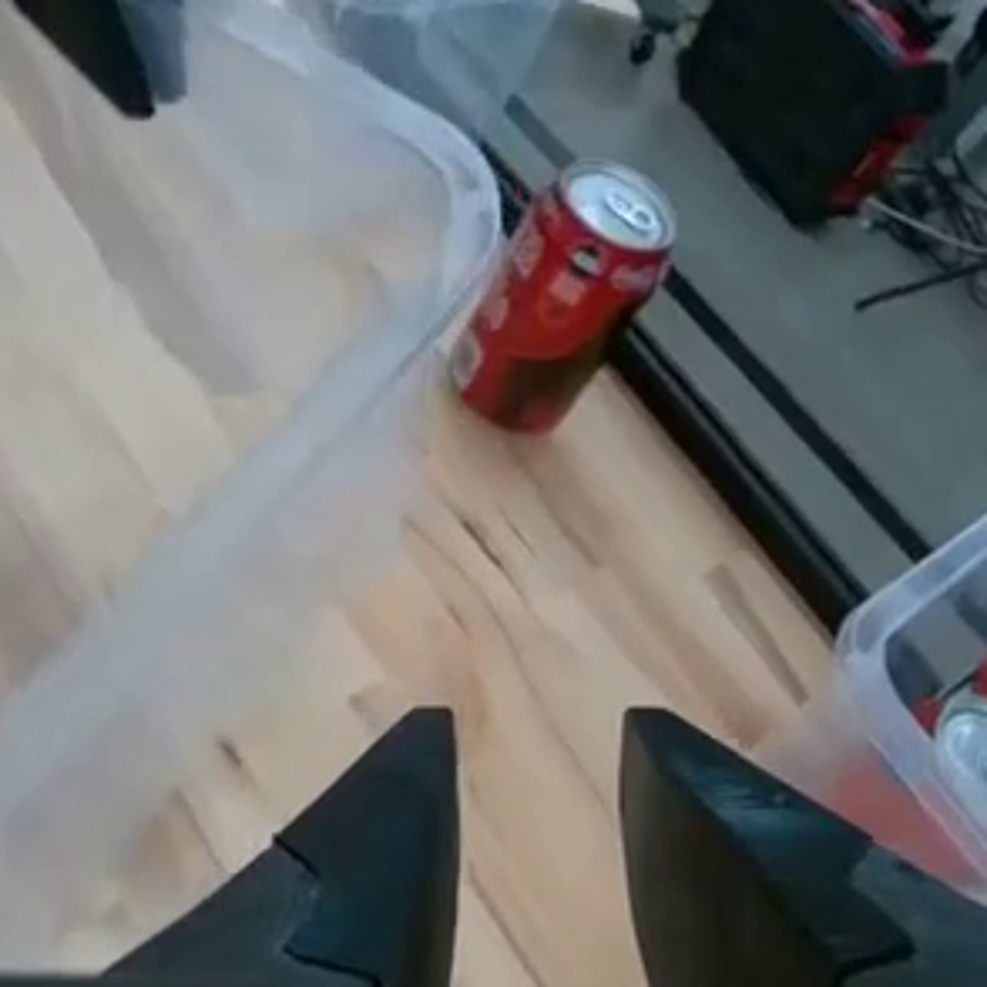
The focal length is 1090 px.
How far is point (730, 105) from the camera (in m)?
2.506
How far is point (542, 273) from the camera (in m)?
0.464
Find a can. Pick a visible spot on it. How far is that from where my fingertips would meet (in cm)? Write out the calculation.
Where the fingertips would meet: pixel (537, 761), depth: about 10.9 cm
Can: pixel (585, 263), depth: about 45.3 cm
Forward = object depth - fingertip depth = 45.3 - 10.9 = 34.4 cm
Right of the fingertips: about 5.4 cm
Down from the fingertips: about -14.9 cm
Straight-line distance = sqrt(forward^2 + right^2 + down^2) = sqrt(34.4^2 + 5.4^2 + (-14.9)^2) = 37.9 cm
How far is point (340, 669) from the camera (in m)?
0.436
